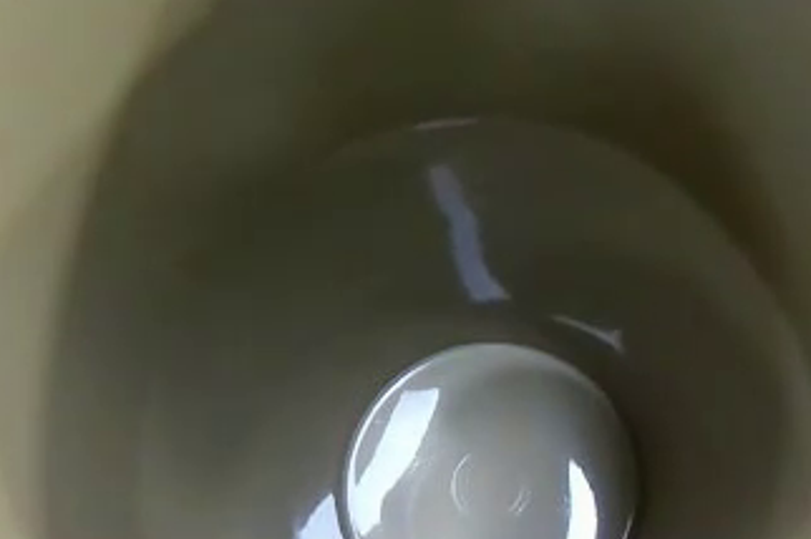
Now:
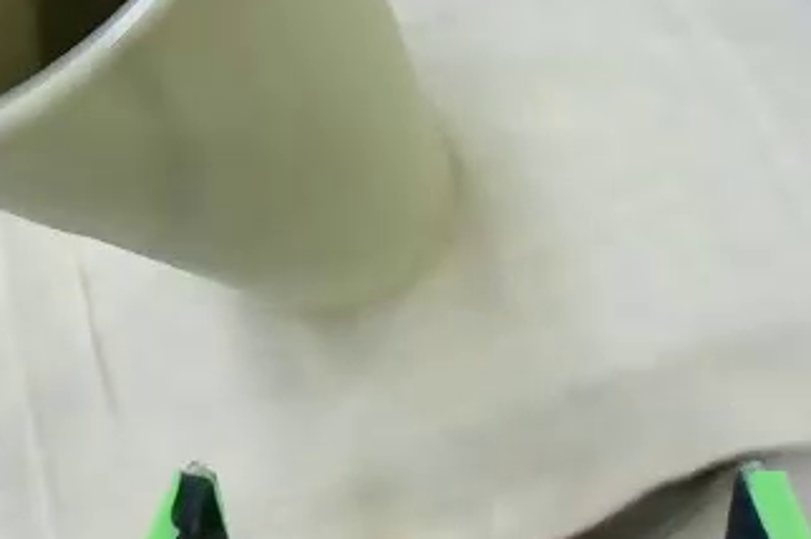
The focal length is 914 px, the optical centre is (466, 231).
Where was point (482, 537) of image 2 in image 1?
out of view
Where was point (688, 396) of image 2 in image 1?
out of view
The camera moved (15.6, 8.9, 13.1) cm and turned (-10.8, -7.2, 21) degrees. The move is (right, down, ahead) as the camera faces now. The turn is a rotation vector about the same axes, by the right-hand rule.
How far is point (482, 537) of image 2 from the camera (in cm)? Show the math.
In image 1: out of view, so can't triangulate
Depth: about 21.6 cm
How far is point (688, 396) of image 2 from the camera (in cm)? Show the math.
In image 1: out of view, so can't triangulate
Depth: about 21.1 cm
